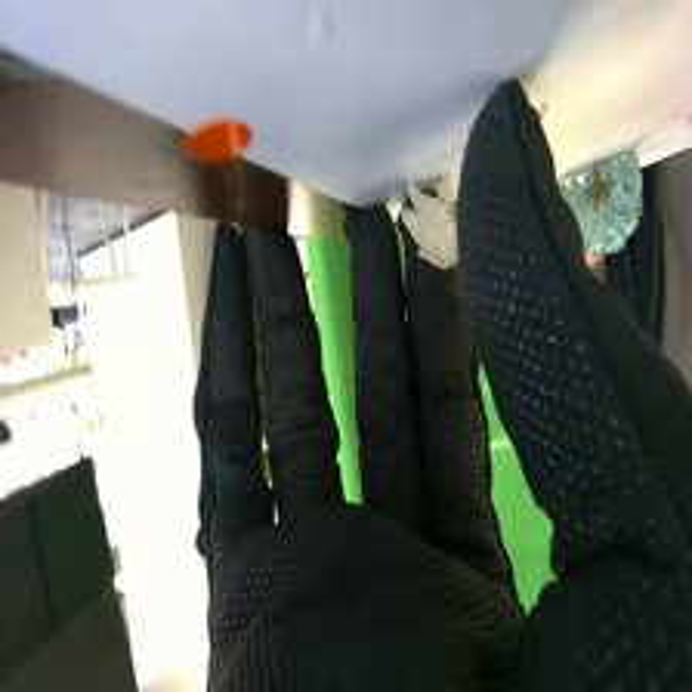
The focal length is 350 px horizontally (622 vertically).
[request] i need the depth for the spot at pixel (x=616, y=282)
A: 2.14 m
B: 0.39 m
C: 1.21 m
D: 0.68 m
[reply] D
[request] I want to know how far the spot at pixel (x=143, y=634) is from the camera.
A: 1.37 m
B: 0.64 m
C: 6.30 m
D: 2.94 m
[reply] D
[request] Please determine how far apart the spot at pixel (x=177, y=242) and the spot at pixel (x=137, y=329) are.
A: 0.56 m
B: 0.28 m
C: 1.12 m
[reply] A
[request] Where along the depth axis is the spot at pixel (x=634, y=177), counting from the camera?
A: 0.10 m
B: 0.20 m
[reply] B
